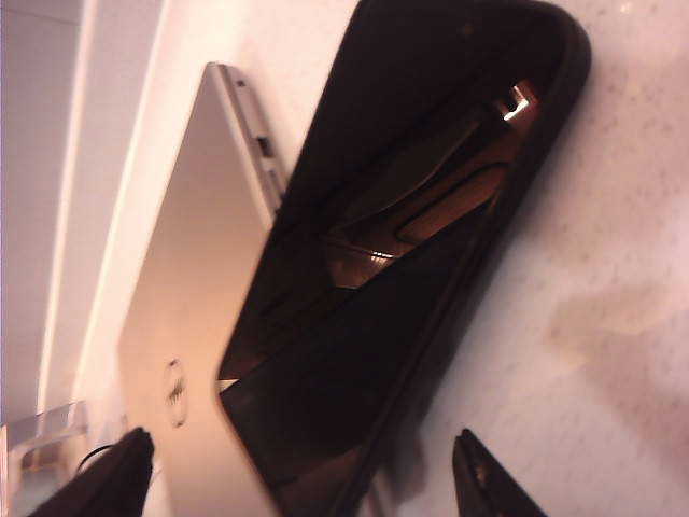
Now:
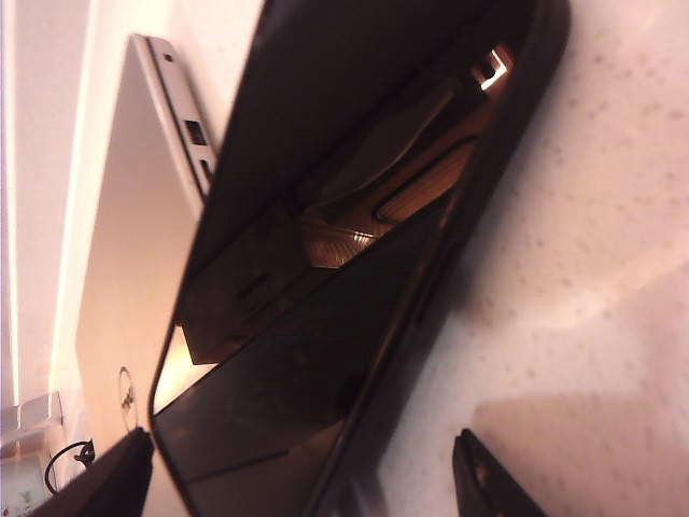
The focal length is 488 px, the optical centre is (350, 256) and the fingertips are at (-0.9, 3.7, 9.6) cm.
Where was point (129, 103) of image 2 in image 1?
[202, 123]
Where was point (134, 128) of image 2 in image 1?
[206, 145]
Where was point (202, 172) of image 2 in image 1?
[271, 181]
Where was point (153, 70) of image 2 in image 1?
[228, 94]
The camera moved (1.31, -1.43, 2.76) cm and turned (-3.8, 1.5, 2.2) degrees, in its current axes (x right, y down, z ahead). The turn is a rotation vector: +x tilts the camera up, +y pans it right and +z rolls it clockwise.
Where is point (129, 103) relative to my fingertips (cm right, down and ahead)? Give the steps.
In image 1: (202, 123)
Lens distortion: small
Without the rotation = (202, 123) rotated by (3.8, -1.5, -2.2) degrees = (179, 92)
Disparity in x = 179 - 129 = 50 px
Pixels from centre = 179 - 350 = -171 px
Depth = (focal length × move right - pixels from centre × move ahead) / disparity = (488 × 1.31 - (-171) × 2.76) / 50 = (639.28 - (-471.96)) / 50 = 1111.24 / 50 = 22.2 cm
Right of the camera = (x - centre x) × depth / focal length = (129 - 350) × 22.2 / 488 = -10.1 cm
Down from the camera = (y - centre y) × depth / focal length = (103 - 256) × 22.2 / 488 = -7.0 cm
From the fingertips = (right, down, depth) - fingertips = (-10.1, -7.0, 22.2) - (-0.9, 3.7, 9.6) = (-9.2, -10.7, 12.6) cm
Is that point where the fingertips would close? no
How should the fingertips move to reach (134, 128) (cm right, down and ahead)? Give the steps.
In image 1: (206, 145)
Lens distortion: small
Without the rotation = (206, 145) rotated by (3.8, -1.5, -2.2) degrees = (184, 115)
Disparity in x = 184 - 134 = 50 px
Pixels from centre = 184 - 350 = -166 px
Depth = (focal length × move right - pixels from centre × move ahead) / disparity = (488 × 1.31 - (-166) × 2.76) / 50 = (639.28 - (-458.16)) / 50 = 1097.44 / 50 = 21.9 cm
Right of the camera = (x - centre x) × depth / focal length = (134 - 350) × 21.9 / 488 = -9.7 cm
Down from the camera = (y - centre y) × depth / focal length = (128 - 256) × 21.9 / 488 = -5.7 cm
From the fingertips = (right, down, depth) - fingertips = (-9.7, -5.7, 21.9) - (-0.9, 3.7, 9.6) = (-8.8, -9.4, 12.3) cm
Is that point where the fingertips would close? no
